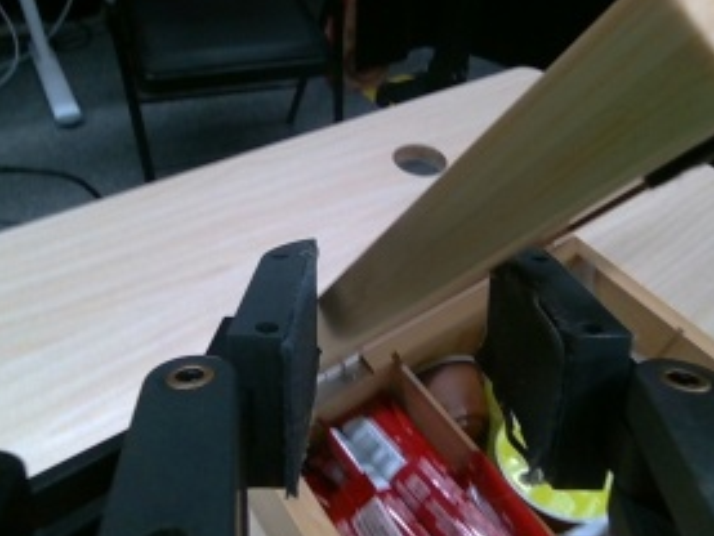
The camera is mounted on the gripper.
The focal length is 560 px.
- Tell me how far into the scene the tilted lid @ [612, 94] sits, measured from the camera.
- Close to 5.0 centimeters.
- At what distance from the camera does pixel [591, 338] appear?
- Looks like 7.3 centimeters.
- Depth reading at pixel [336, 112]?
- 125.2 centimeters or so.
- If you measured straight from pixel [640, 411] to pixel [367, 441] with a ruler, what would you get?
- Approximately 19.2 centimeters.
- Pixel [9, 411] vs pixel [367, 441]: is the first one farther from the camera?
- yes
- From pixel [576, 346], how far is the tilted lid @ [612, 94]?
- Close to 3.5 centimeters.
